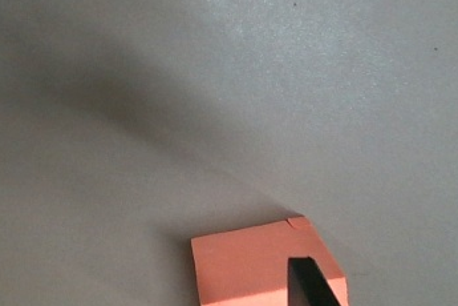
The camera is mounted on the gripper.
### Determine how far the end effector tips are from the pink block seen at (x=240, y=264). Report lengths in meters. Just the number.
0.089

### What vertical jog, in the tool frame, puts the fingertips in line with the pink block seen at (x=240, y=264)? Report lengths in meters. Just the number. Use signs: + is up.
-0.034

